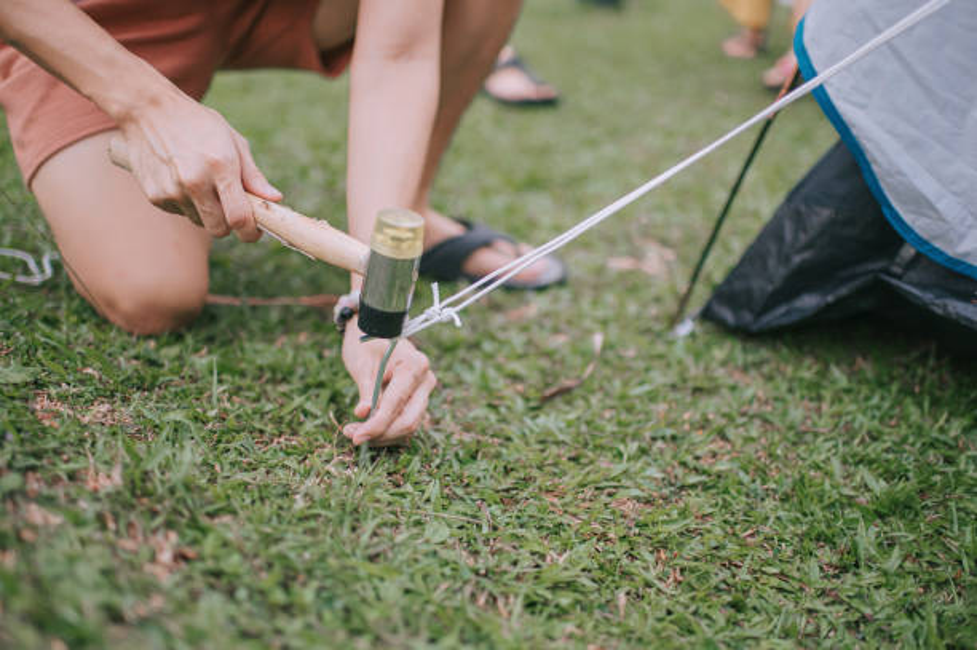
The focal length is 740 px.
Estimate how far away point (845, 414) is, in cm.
80.6
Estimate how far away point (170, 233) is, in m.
0.768
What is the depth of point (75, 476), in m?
0.562
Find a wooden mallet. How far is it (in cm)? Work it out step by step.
Location: (348, 253)
Edges: (112, 141), (412, 285)
Apparent size = √((412 − 112)² + (285 − 141)²) = 333 px
True size ≈ 24.3 cm
Distance from the camera = focal length × true size ÷ apparent size = 740 × 24.3 ÷ 333 = 54.0 cm
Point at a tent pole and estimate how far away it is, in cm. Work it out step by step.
Location: (730, 205)
Edges: (669, 326), (797, 67)
Apparent size = √((797 − 669)² + (326 − 67)²) = 289 px
True size ≈ 32.9 cm
Distance from the camera = focal length × true size ÷ apparent size = 740 × 32.9 ÷ 289 = 84.2 cm
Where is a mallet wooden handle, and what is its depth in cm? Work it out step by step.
Location: (288, 224)
Edges: (109, 147), (367, 259)
Apparent size = √((367 − 109)² + (259 − 147)²) = 281 px
True size ≈ 21.5 cm
Distance from the camera = focal length × true size ÷ apparent size = 740 × 21.5 ÷ 281 = 56.6 cm
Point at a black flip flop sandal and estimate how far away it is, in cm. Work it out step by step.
Location: (468, 245)
Edges: (425, 251), (565, 273)
Apparent size = √((565 − 425)² + (273 − 251)²) = 142 px
True size ≈ 18.8 cm
Distance from the camera = focal length × true size ÷ apparent size = 740 × 18.8 ÷ 142 = 98.0 cm
